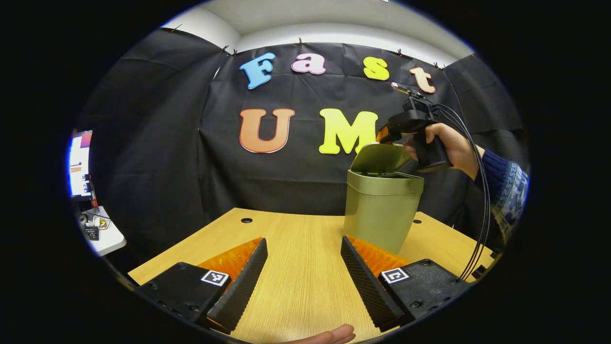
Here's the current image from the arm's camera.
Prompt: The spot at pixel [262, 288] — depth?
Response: 24.8 centimeters

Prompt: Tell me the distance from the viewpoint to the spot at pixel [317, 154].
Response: 84.2 centimeters

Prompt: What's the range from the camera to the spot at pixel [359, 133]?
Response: 85.9 centimeters

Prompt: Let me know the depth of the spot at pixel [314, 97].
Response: 85.4 centimeters

